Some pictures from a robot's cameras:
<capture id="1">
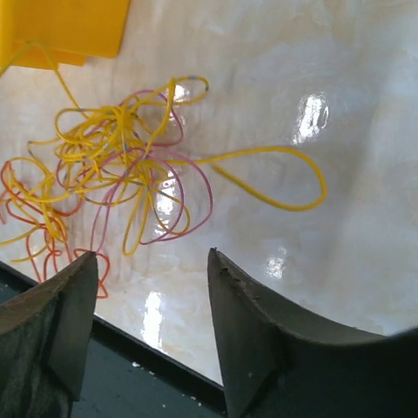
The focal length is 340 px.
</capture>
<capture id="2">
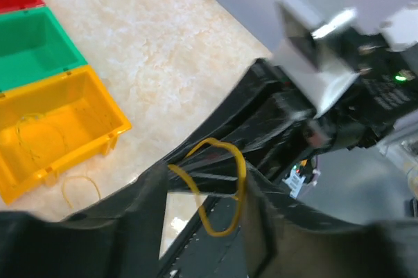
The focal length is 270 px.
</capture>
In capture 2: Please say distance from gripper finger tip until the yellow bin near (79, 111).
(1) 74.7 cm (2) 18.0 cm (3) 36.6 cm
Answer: (3) 36.6 cm
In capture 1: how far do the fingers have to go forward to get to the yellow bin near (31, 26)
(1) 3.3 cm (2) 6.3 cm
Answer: (2) 6.3 cm
